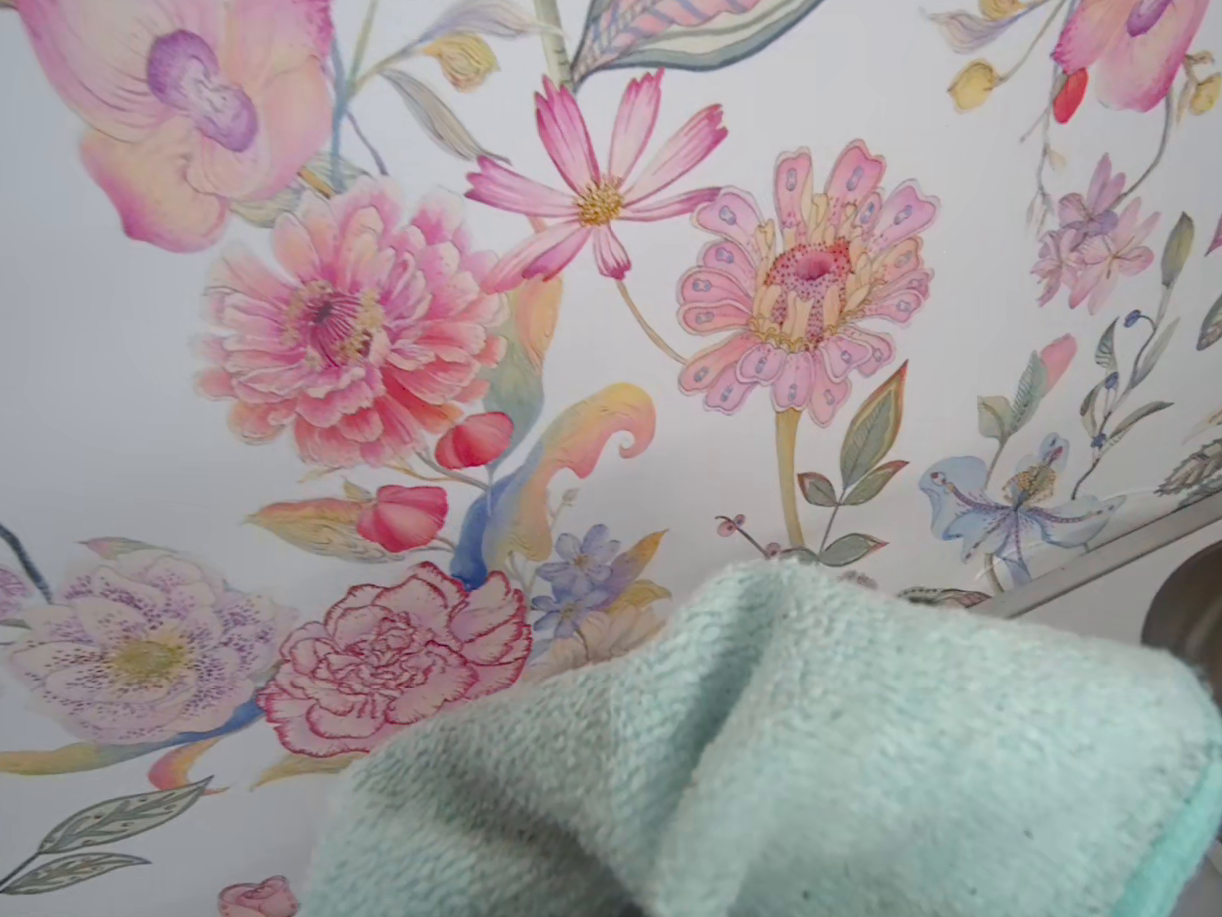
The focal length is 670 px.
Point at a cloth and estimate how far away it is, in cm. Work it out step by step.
Location: (925, 789)
Edge pixels: (313, 864), (1197, 864)
Apparent span = 1197 - 313 = 884 px
True span: about 12.3 cm
Depth = focal length * true span / apparent span = 670 * 12.3 / 884 = 9.3 cm
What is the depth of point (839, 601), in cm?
10.6
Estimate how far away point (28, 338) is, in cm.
23.3
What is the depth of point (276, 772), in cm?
40.2
